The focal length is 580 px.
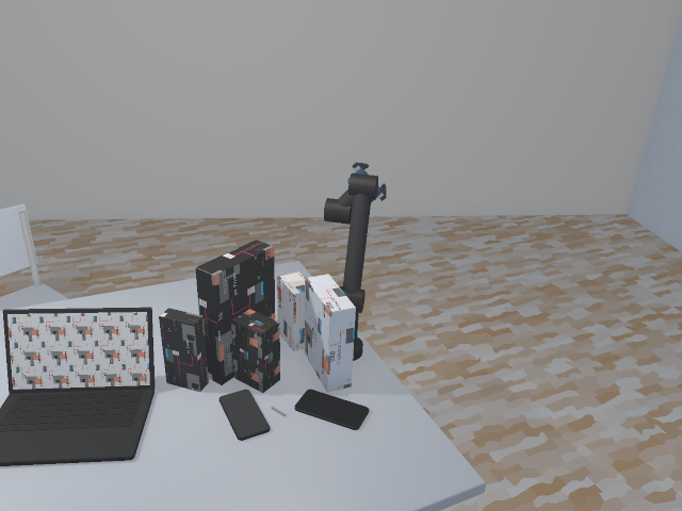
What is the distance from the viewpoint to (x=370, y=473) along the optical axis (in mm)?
1144

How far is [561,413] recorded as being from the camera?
270.2 cm

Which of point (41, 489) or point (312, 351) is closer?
point (41, 489)

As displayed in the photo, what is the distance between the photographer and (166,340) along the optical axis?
4.297ft

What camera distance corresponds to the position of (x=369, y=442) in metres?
1.218

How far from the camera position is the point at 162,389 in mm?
1351

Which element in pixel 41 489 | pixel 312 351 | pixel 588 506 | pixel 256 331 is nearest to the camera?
pixel 41 489

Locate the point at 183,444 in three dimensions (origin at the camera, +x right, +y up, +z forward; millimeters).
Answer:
(-321, -386, 1199)

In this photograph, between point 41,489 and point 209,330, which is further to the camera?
point 209,330

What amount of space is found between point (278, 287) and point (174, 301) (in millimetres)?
377

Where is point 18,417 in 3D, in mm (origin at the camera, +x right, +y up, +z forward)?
(-671, -339, 1237)

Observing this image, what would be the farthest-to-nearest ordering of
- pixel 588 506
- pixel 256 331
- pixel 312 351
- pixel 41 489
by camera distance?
pixel 588 506 → pixel 312 351 → pixel 256 331 → pixel 41 489

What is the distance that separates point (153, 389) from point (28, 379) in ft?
0.876

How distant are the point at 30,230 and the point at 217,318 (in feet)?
5.631

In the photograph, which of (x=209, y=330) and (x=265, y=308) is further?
(x=265, y=308)

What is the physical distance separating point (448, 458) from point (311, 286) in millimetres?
479

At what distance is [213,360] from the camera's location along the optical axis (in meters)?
1.350

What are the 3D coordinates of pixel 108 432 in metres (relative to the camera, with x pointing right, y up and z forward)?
(-0.476, -0.363, 1.206)

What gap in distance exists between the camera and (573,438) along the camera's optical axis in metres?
2.559

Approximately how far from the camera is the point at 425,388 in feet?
9.318

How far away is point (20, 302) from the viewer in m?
2.556

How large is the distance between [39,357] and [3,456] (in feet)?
0.741

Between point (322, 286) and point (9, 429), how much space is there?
0.706 metres
